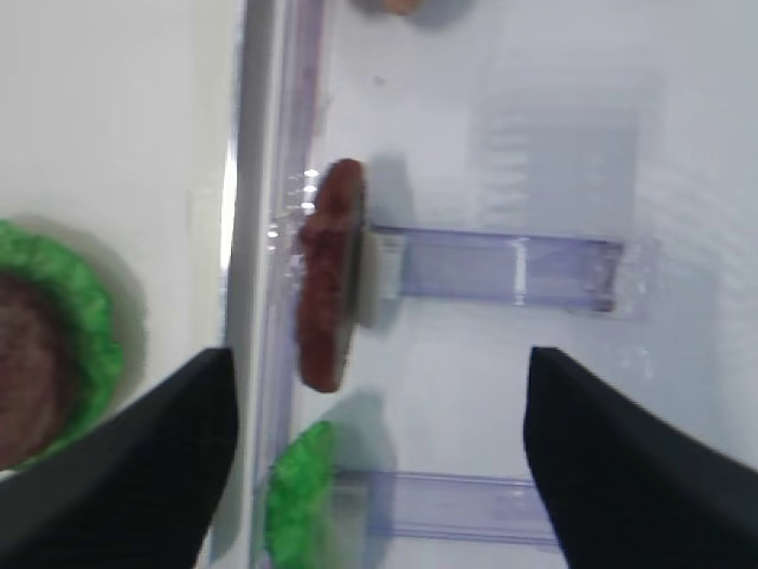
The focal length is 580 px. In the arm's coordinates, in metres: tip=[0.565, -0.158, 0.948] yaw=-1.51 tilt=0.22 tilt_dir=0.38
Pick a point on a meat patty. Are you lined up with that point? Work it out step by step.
Meat patty: pixel (38, 368)
Spot straight below the gripper: (399, 278)
Offset right in the image ≈ -0.155 m
Offset up in the image ≈ -0.041 m
Image right, in the arm's axes = (cos(yaw), sin(yaw)) = (cos(-1.51), sin(-1.51)) = (0.061, -0.998)
Image up, in the arm's axes = (-sin(yaw), cos(yaw)) = (0.998, 0.061)
Move = offset right × image right + offset up × image up = -0.155 × (0.061, -0.998) + (-0.041) × (0.998, 0.061) = (-0.050, 0.152) m
New position = tip + move = (0.565, -0.158) + (-0.050, 0.152) = (0.515, -0.006) m
Length of the move = √((-0.050)² + 0.152²) = 0.160 m
Lined up (within 0.02 m)? 0.160 ≥ 0.02, so no
